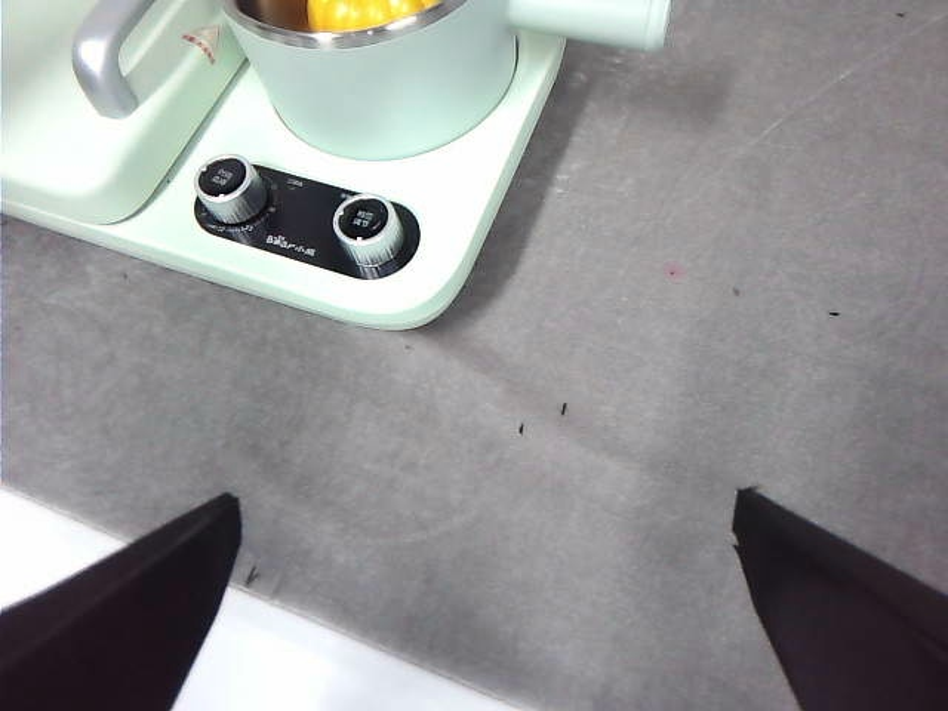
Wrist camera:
If only the left half of the picture were blacked out, would the chrome handle @ (107, 25) be mostly blacked out too? yes
If you slide a card upward over the picture from the bottom, which of the lid @ (77, 163) or the chrome handle @ (107, 25) disappears sooner? the lid
If a scanner read this picture from top to bottom, which of the lid @ (77, 163) or the chrome handle @ (107, 25) would get scanned first? the chrome handle
